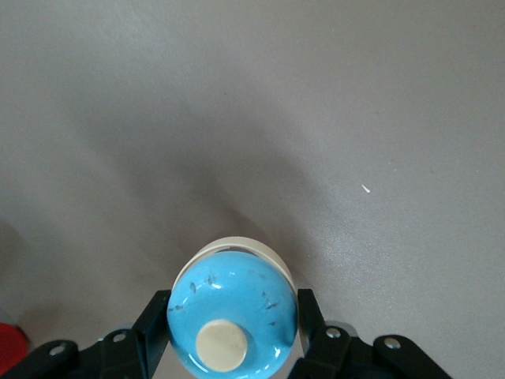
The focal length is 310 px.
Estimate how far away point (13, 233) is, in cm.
19.7
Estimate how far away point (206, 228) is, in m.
0.189
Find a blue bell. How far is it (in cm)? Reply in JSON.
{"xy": [233, 318], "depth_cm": 11.6}
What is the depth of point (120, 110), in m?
0.192
